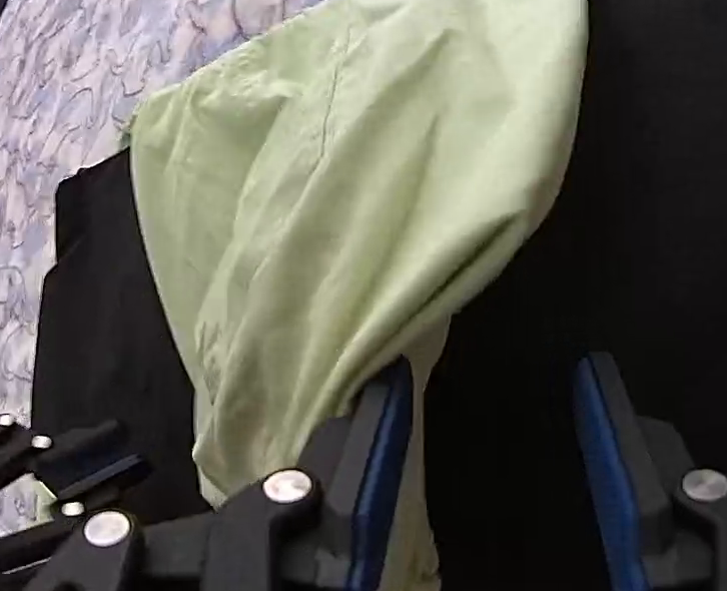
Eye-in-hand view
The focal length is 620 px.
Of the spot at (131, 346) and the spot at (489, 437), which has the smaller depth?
Should be the spot at (489, 437).
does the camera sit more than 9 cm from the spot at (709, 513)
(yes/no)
no
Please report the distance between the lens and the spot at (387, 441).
9.9 cm or so.
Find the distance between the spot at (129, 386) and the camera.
That's 35.6 cm.
